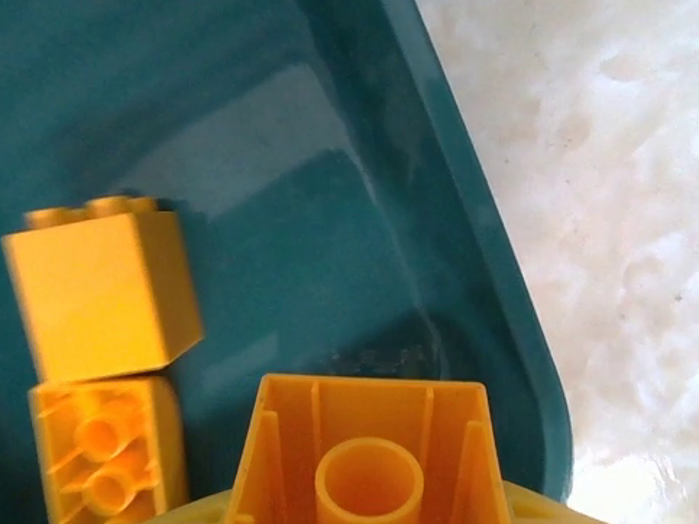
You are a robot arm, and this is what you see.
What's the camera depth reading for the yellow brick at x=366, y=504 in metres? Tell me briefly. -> Approximately 0.082 m.
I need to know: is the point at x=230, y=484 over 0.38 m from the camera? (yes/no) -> no
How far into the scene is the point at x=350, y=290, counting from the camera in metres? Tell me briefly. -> 0.168 m or so.
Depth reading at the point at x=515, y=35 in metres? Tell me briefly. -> Close to 0.163 m.
